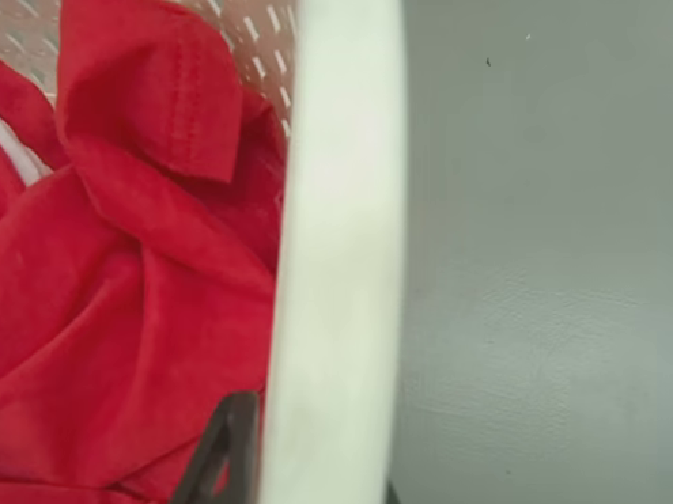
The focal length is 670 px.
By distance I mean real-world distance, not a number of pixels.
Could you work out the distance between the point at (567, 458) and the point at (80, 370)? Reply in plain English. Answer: As the crow flies, the point at (567, 458) to the point at (80, 370) is 0.256m.
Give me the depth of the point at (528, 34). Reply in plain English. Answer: In this image, the depth of the point at (528, 34) is roughly 0.379m.
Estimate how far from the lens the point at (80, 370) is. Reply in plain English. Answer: Judging by eye, the point at (80, 370) is 0.157m from the camera.
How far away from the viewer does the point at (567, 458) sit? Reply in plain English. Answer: In camera coordinates, the point at (567, 458) has a depth of 0.326m.
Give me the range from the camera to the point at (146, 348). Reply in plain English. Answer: From the lens, the point at (146, 348) is about 0.161m away.
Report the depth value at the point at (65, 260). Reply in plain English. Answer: In camera coordinates, the point at (65, 260) has a depth of 0.161m.
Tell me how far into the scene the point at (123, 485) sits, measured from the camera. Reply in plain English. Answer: From the viewpoint of this photo, the point at (123, 485) is 0.160m away.
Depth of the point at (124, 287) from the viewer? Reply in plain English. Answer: The point at (124, 287) has a depth from the camera of 0.164m.
